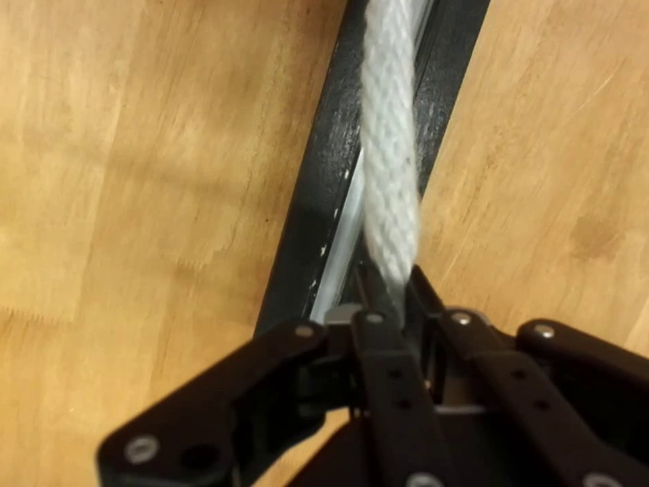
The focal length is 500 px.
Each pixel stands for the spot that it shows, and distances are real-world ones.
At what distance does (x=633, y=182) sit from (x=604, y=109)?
0.182 feet

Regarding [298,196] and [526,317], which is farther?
[526,317]

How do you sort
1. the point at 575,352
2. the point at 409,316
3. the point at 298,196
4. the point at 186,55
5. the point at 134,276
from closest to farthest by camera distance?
1. the point at 575,352
2. the point at 409,316
3. the point at 298,196
4. the point at 186,55
5. the point at 134,276

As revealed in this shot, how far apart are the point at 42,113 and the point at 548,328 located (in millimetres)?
295

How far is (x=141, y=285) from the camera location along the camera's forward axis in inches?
12.72

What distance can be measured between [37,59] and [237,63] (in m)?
0.12

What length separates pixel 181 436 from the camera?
8.5 cm

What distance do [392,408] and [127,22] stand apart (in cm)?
28.1

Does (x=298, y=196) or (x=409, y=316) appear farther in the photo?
(x=298, y=196)

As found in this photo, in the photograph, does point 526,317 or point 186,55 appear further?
point 526,317

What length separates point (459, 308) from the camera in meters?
0.14

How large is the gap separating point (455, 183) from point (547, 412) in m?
0.26

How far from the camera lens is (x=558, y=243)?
0.35 metres

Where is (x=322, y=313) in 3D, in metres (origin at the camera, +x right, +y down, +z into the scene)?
(-0.002, 0.040, 0.282)

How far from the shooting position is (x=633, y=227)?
1.162 ft

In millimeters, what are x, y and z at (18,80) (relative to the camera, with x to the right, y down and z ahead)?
(-180, -96, 284)

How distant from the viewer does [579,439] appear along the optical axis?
0.08 meters

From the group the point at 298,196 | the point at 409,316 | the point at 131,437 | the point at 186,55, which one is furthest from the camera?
the point at 186,55

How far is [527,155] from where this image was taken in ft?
1.09

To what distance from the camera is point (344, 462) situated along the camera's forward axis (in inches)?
3.28

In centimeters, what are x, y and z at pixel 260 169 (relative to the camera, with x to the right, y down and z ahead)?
(-4.1, -4.7, 31.3)

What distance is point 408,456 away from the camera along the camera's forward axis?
7.4 cm
